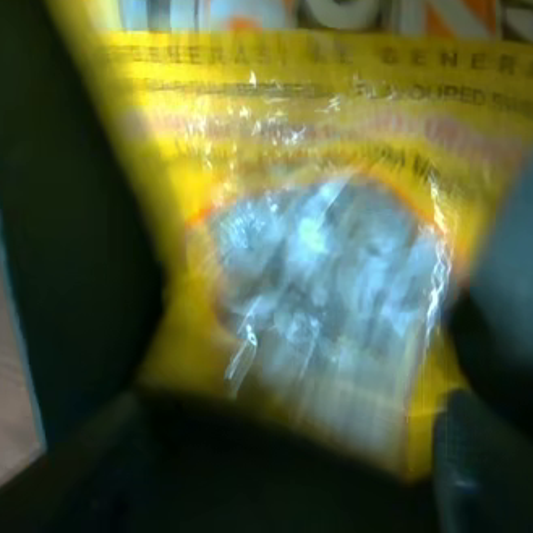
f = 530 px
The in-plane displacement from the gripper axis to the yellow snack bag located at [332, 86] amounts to 1.0 centimetres to the right and 5.4 centimetres up.
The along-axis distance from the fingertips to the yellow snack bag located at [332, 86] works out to 4.4 centimetres.
